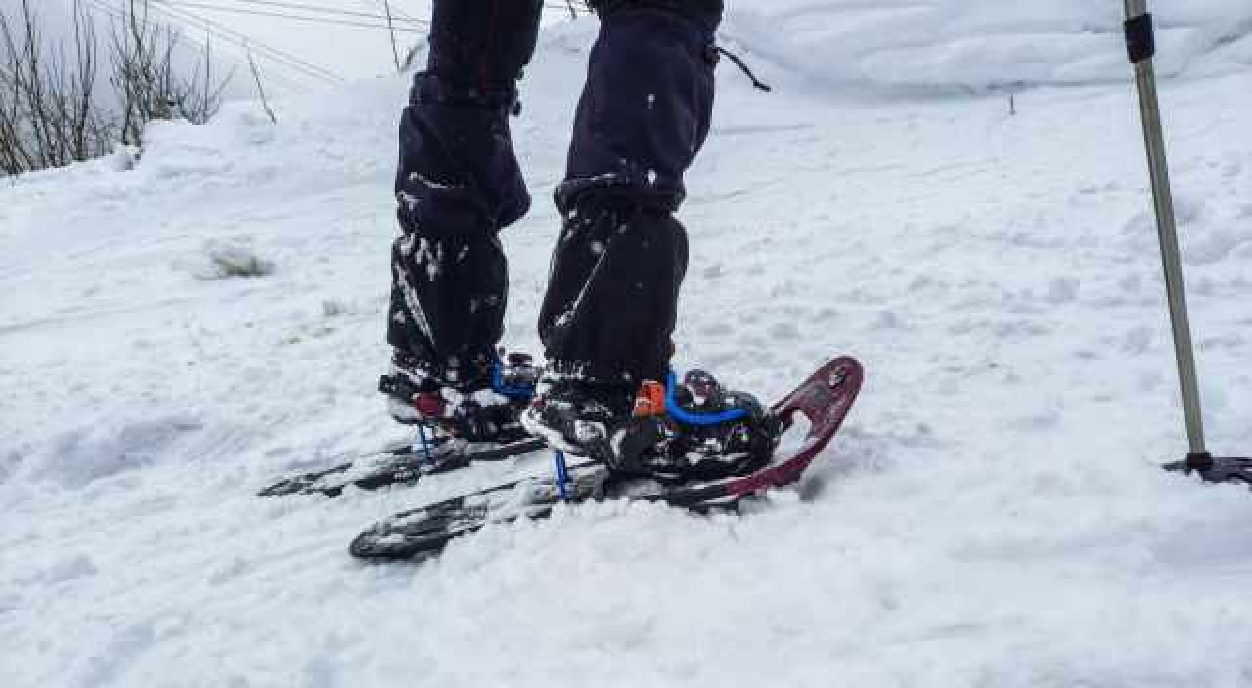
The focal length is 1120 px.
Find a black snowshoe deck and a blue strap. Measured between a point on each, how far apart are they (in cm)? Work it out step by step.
Black snowshoe deck: pixel (601, 483), depth ≈ 119.8 cm
Blue strap: pixel (697, 417), depth ≈ 116.5 cm
Difference across the image ≈ 12.4 cm
Depth difference = 119.8 - 116.5 = 3.3 cm
Total distance = √(difference across the image² + depth difference²) = √(12.4² + 3.3²) = 12.8 cm
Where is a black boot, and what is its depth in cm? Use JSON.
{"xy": [464, 399], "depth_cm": 142.2}
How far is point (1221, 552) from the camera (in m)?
0.93
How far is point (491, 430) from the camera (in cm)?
144.5
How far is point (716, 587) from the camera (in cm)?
98.3
